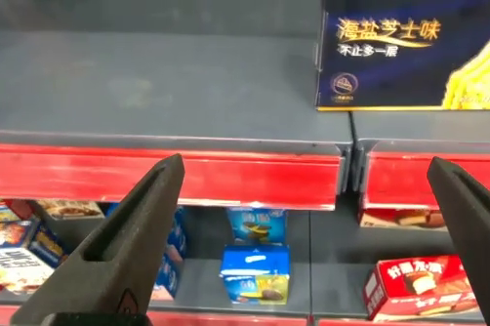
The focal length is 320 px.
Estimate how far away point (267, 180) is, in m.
0.22
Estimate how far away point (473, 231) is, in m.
0.09
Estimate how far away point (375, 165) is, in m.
0.21
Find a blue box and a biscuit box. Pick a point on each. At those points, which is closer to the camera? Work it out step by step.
Blue box: pixel (258, 224), depth ≈ 55.6 cm
Biscuit box: pixel (416, 54), depth ≈ 19.6 cm
Comparison: 19.6 < 55.6
Closer: biscuit box
